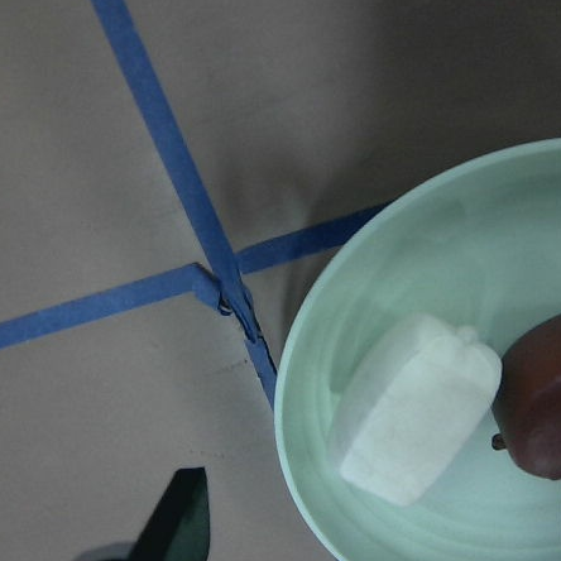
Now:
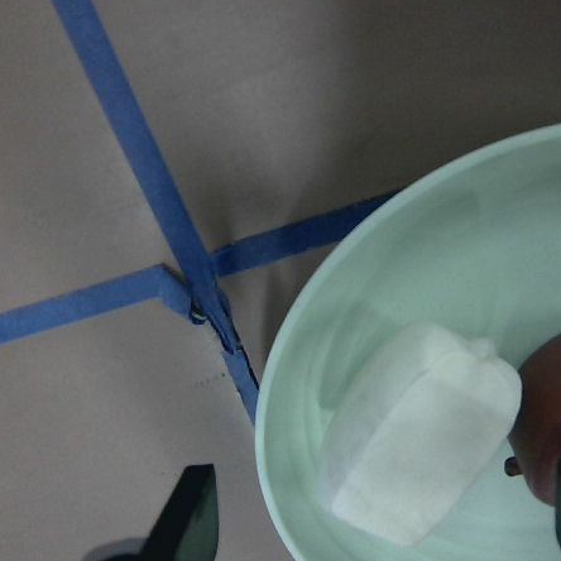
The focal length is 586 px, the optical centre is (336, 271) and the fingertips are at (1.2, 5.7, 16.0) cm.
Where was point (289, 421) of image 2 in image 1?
[303, 402]
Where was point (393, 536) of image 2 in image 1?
[392, 496]
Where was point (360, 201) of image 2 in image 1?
[365, 209]
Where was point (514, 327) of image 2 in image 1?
[499, 319]
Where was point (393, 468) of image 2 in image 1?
[391, 436]
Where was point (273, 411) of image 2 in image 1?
[289, 393]
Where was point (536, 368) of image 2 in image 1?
[517, 353]
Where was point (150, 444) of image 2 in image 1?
[181, 423]
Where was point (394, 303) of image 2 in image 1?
[394, 297]
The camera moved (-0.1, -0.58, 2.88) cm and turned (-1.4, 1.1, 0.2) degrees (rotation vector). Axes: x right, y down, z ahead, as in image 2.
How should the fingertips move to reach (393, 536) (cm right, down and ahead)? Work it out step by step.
Match in image 1: (392, 496)
Lens distortion: small
Without the rotation = (392, 496) rotated by (1.4, -1.1, -0.2) degrees = (381, 479)
Shift in y = 479 − 536 = -57 px
Pixels from centre = 479 − 271 = 208 px
Depth = (focal length × move down − pixels from centre × move ahead) ÷ shift = (586 × (-0.58) − 208 × 2.88) ÷ (-57) = (-339.88 − 599.04) ÷ (-57) = -938.92 ÷ (-57) = 16.5 cm
Right of the camera = (x − centre x) × depth ÷ focal length = (393 − 336) × 16.5 ÷ 586 = 1.6 cm
Down from the camera = (y − centre y) × depth ÷ focal length = (536 − 271) × 16.5 ÷ 586 = 7.5 cm
Offset = (right, down, depth) − fingertips = (1.6, 7.5, 16.5) − (1.2, 5.7, 16.0) = (0.4, 1.8, 0.5) cm
Would the fingertips close on that exact spot? maybe
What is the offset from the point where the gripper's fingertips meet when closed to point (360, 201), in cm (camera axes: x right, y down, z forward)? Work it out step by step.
Match in image 1: (365, 209)
Lens distortion: small
Without the rotation = (365, 209) rotated by (1.4, -1.1, -0.2) degrees = (354, 194)
Shift in y = 194 − 201 = -7 px, too small to triangulate
Depth by eye ≈ 17.4 cm
Right of the camera = (x − centre x) × depth ÷ focal length = (360 − 336) × 17.4 ÷ 586 = 0.7 cm
Down from the camera = (y − centre y) × depth ÷ focal length = (201 − 271) × 17.4 ÷ 586 = -2.1 cm
Offset = (right, down, depth) − fingertips = (0.7, -2.1, 17.4) − (1.2, 5.7, 16.0) = (-0.5, -7.8, 1.4) cm
Would the fingertips close on that exact spot? no
